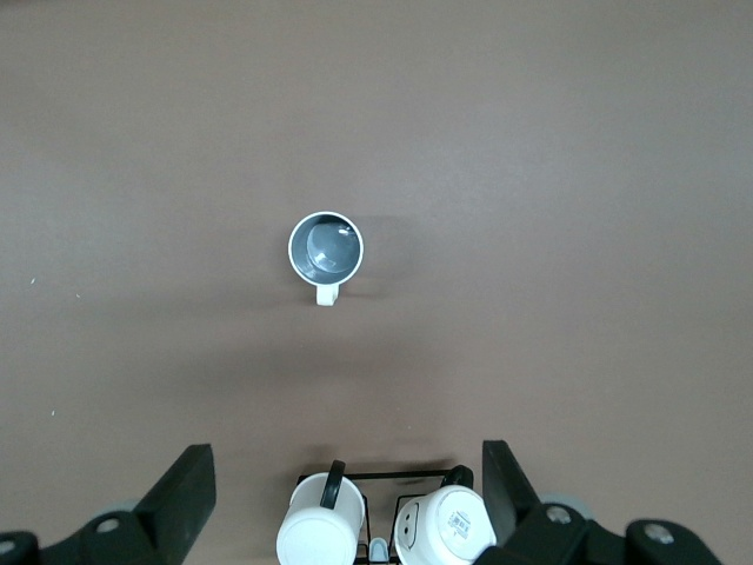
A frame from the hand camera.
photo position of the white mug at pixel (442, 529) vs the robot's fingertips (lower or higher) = lower
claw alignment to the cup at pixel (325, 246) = left by 0.055 m / up by 0.059 m
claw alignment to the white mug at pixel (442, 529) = right by 0.079 m / down by 0.228 m
